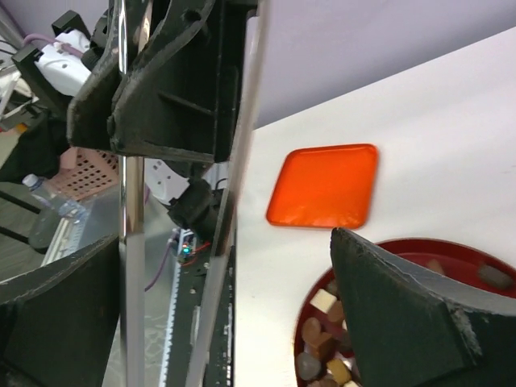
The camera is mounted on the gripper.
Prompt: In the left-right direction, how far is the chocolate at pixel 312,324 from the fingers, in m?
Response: right 0.110 m

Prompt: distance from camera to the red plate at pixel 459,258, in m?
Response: 0.451 m

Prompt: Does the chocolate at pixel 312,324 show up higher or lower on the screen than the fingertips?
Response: lower

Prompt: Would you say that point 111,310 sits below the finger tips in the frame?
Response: yes

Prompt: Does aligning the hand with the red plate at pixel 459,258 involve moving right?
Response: yes

